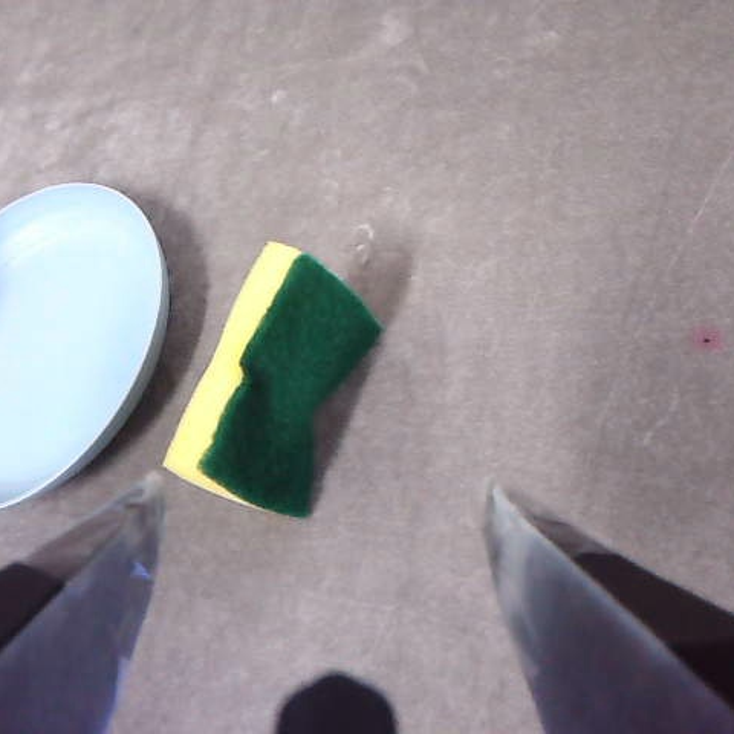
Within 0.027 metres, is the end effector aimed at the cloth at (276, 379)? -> No
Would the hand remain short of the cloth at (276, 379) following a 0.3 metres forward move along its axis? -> No
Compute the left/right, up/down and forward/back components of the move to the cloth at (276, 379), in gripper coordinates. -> 0.020 metres to the left, then 0.036 metres down, then 0.148 metres forward
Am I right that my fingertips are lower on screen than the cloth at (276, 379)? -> Yes
